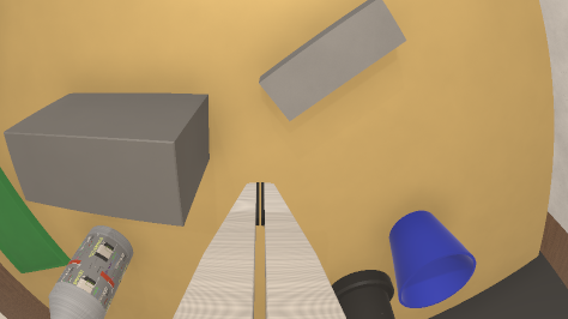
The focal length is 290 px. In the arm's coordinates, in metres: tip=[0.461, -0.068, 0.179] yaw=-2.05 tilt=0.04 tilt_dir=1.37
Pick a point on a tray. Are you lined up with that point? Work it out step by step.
Tray: pixel (0, 208)
Going straight down, the gripper lands at: (265, 109)
Gap right in the picture ≈ -0.402 m
Gap up in the picture ≈ -0.142 m
Picture right, in the arm's axes = (cos(yaw), sin(yaw)) = (cos(-2.05), sin(-2.05)) = (-0.461, -0.887)
Picture up, in the arm's axes = (-sin(yaw), cos(yaw)) = (0.887, -0.461)
Move = gap right · picture right + gap up · picture up = -0.402 · (-0.461, -0.887) + (-0.142) · (0.887, -0.461) = (0.059, 0.422) m
New position = tip + move = (0.461, -0.068) + (0.059, 0.422) = (0.520, 0.354) m
Distance to move = √(0.059² + 0.422²) = 0.426 m
Lined up (within 0.02 m)? 0.426 ≥ 0.02, so no
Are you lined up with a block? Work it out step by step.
Block: pixel (332, 58)
Going straight down, the gripper lands at: (265, 109)
Gap right in the picture ≈ 0.048 m
Gap up in the picture ≈ 0.048 m
Picture right, in the arm's axes = (cos(yaw), sin(yaw)) = (cos(-2.05), sin(-2.05)) = (-0.461, -0.887)
Picture up, in the arm's axes = (-sin(yaw), cos(yaw)) = (0.887, -0.461)
Move = gap right · picture right + gap up · picture up = 0.048 · (-0.461, -0.887) + 0.048 · (0.887, -0.461) = (0.020, -0.065) m
New position = tip + move = (0.461, -0.068) + (0.020, -0.065) = (0.481, -0.133) m
Distance to move = √(0.020² + (-0.065)²) = 0.068 m
Lined up (within 0.02 m)? 0.068 ≥ 0.02, so no
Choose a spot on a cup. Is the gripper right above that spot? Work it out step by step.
Cup: pixel (422, 248)
Going straight down, the gripper lands at: (265, 109)
Gap right in the picture ≈ 0.148 m
Gap up in the picture ≈ -0.108 m
Picture right, in the arm's axes = (cos(yaw), sin(yaw)) = (cos(-2.05), sin(-2.05)) = (-0.461, -0.887)
Picture up, in the arm's axes = (-sin(yaw), cos(yaw)) = (0.887, -0.461)
Move = gap right · picture right + gap up · picture up = 0.148 · (-0.461, -0.887) + (-0.108) · (0.887, -0.461) = (-0.164, -0.081) m
New position = tip + move = (0.461, -0.068) + (-0.164, -0.081) = (0.297, -0.149) m
Distance to move = √((-0.164)² + (-0.081)²) = 0.183 m
Lined up (within 0.02 m)? 0.183 ≥ 0.02, so no
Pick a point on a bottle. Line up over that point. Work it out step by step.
Bottle: pixel (86, 287)
Going straight down, the gripper lands at: (265, 109)
Gap right in the picture ≈ -0.176 m
Gap up in the picture ≈ -0.151 m
Picture right, in the arm's axes = (cos(yaw), sin(yaw)) = (cos(-2.05), sin(-2.05)) = (-0.461, -0.887)
Picture up, in the arm's axes = (-sin(yaw), cos(yaw)) = (0.887, -0.461)
Move = gap right · picture right + gap up · picture up = -0.176 · (-0.461, -0.887) + (-0.151) · (0.887, -0.461) = (-0.053, 0.226) m
New position = tip + move = (0.461, -0.068) + (-0.053, 0.226) = (0.408, 0.158) m
Distance to move = √((-0.053)² + 0.226²) = 0.232 m
Lined up already (within 0.02 m)? 0.232 ≥ 0.02, so no
